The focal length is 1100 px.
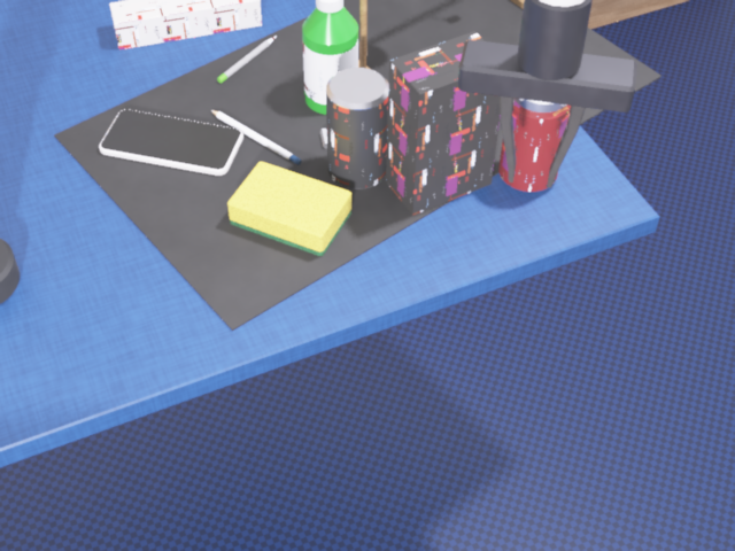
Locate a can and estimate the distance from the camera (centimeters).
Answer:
(357,127), 113.5 centimeters

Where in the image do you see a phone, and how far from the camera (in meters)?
(171, 141), 1.244 meters

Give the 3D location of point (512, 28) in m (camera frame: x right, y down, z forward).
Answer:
(0.185, -0.315, 1.400)

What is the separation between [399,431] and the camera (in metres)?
2.08

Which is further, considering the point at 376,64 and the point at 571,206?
the point at 376,64

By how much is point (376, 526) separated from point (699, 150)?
1.24m

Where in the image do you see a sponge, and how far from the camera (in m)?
(289, 208), 1.143 m

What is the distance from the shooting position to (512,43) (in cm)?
138.0

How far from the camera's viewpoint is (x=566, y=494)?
1.99m

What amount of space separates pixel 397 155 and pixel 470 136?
0.08m

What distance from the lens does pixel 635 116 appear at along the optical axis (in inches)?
105.01

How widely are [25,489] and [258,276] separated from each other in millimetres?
1071

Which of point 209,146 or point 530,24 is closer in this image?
point 530,24

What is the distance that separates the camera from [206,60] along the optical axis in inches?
53.40

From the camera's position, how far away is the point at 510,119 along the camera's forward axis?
938mm

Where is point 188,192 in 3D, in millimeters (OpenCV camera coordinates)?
(-195, -91, 1203)

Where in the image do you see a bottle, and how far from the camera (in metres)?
(327, 48), 1.216 metres

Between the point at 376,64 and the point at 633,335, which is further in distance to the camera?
the point at 633,335

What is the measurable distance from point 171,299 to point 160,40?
1.375 ft

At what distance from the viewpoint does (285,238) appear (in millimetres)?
1146

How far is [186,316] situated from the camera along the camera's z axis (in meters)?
1.09
